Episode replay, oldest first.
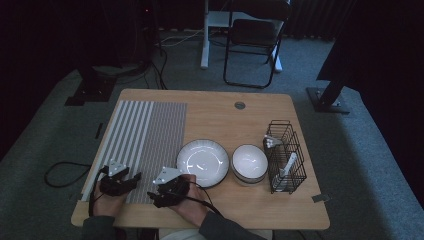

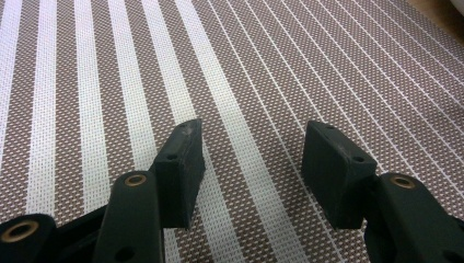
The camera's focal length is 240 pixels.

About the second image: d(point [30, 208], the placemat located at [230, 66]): 0.12 m.
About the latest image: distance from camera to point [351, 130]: 0.12 m.
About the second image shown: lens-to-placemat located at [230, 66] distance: 0.14 m.
